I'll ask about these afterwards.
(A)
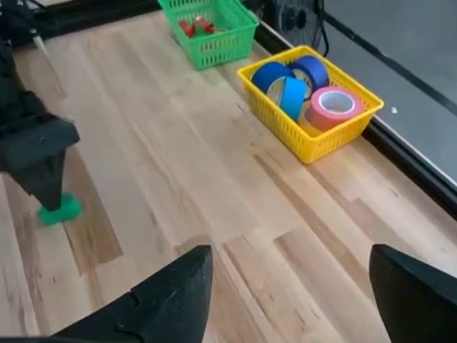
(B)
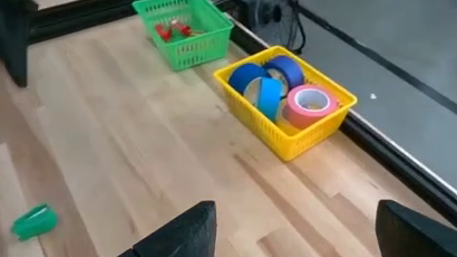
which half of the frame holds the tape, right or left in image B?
right
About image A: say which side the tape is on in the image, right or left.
right
